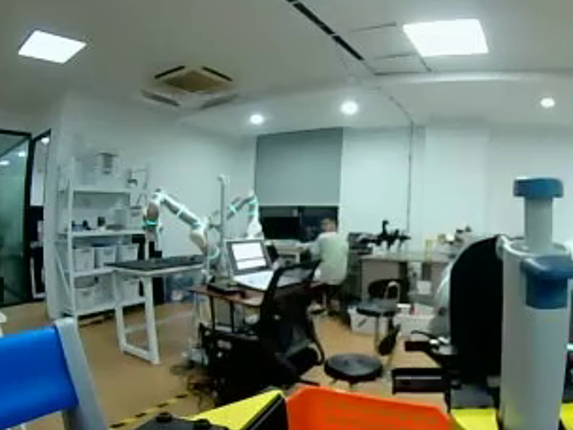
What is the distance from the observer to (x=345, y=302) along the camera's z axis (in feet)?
15.846

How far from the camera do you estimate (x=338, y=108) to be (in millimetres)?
4829

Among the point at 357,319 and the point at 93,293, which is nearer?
the point at 357,319

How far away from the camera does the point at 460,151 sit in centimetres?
472.2

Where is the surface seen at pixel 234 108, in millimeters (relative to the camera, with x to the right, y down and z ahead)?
(-708, -1308, 4895)

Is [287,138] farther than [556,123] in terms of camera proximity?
Yes

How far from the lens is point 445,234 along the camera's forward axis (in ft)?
14.050

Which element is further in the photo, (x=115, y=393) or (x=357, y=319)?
(x=357, y=319)

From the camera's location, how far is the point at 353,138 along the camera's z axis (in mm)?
5573

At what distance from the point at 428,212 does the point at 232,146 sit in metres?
3.343

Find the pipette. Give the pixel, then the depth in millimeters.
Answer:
[534, 347], 108 millimeters

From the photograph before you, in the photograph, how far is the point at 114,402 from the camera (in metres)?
2.245

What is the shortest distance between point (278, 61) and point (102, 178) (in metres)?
2.464

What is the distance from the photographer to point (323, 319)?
436.6cm

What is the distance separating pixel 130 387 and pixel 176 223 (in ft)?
10.384

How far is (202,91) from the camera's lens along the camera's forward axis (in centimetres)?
461.7

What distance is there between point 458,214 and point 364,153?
1.578 metres

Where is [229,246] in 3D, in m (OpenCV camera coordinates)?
(-0.351, 0.177, 2.390)
